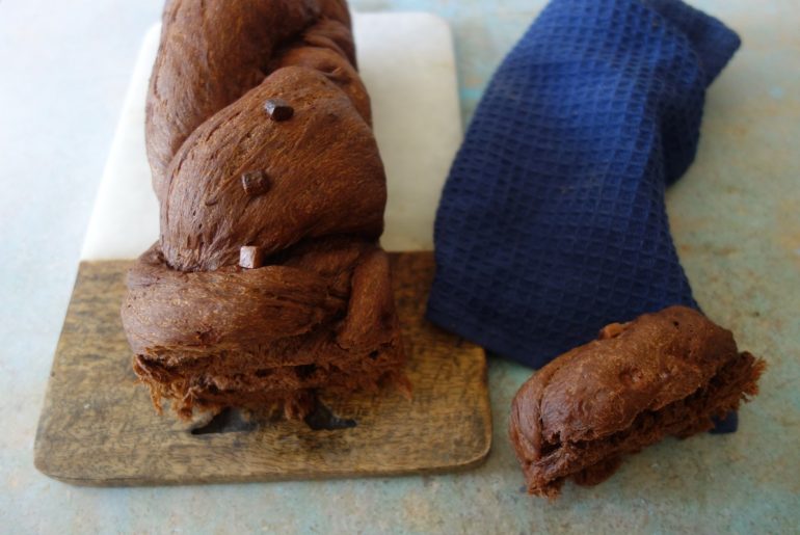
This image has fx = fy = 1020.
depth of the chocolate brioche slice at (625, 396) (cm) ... 39
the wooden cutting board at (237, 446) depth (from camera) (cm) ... 44
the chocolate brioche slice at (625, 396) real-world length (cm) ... 10
